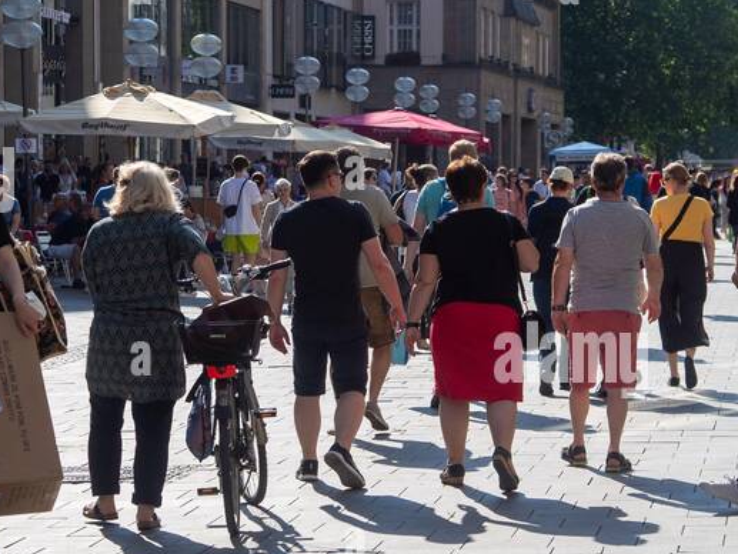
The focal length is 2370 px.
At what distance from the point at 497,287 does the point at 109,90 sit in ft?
66.1

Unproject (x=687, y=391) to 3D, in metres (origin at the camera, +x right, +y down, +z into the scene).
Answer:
(2.43, 0.87, 18.06)

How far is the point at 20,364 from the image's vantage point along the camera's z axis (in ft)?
32.9

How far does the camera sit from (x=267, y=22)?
7410 cm

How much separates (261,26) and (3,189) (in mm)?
45536

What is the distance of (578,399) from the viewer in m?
13.4

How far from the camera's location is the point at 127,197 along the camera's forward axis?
37.0ft

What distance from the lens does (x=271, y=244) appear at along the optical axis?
12853mm

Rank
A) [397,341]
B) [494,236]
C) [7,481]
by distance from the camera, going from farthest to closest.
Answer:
[397,341] > [494,236] > [7,481]

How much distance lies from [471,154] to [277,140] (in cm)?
2273

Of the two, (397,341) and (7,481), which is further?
(397,341)

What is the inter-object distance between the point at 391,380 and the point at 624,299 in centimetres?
604

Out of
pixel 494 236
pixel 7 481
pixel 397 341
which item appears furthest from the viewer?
pixel 397 341

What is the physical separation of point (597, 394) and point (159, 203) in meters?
7.63

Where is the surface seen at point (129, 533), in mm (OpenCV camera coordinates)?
(-1095, 1173, 10939)

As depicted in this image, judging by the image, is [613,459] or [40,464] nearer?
[40,464]

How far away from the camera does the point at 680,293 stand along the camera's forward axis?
1861cm

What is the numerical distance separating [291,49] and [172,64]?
1653cm

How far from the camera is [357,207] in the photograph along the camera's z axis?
12606 millimetres

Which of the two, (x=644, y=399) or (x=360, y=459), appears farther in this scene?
(x=644, y=399)

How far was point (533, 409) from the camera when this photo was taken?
16.9 meters

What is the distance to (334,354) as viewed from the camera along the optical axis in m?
12.6

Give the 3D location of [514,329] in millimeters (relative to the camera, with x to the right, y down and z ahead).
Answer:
(752, 268, 12293)
